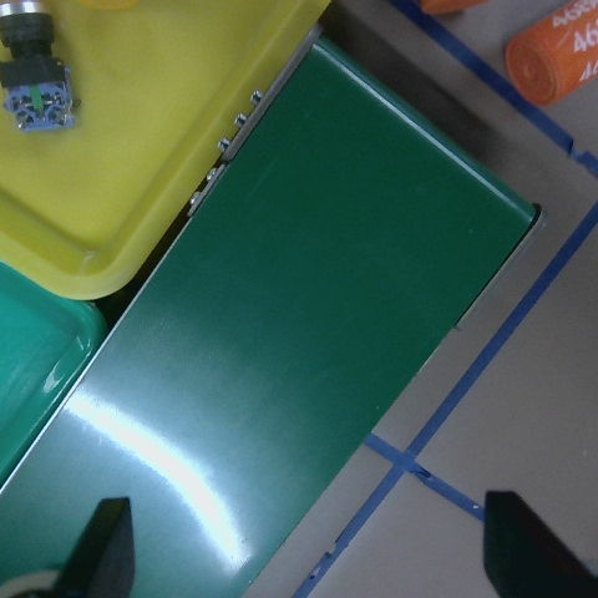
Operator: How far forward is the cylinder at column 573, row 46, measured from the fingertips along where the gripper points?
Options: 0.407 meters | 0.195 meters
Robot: 0.195 meters
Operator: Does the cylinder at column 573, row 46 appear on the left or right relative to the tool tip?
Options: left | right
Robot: right
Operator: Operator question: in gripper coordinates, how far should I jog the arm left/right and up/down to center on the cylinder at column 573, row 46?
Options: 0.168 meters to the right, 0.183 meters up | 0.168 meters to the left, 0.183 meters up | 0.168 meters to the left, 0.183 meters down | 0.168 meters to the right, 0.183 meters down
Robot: 0.168 meters to the right, 0.183 meters up
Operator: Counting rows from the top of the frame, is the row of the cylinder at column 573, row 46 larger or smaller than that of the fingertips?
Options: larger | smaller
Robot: smaller
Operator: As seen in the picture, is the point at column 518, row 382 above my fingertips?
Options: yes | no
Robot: yes
